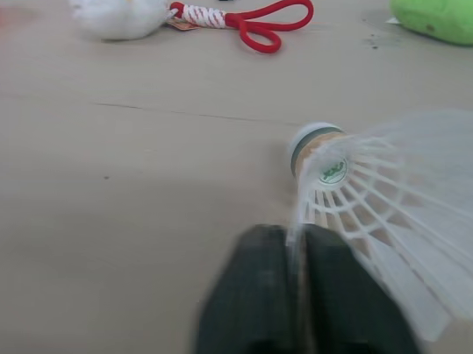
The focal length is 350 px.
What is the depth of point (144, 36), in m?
0.279
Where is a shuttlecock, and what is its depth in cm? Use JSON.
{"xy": [110, 16], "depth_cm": 26.0}
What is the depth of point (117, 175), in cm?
14.5
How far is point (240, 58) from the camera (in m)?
0.245
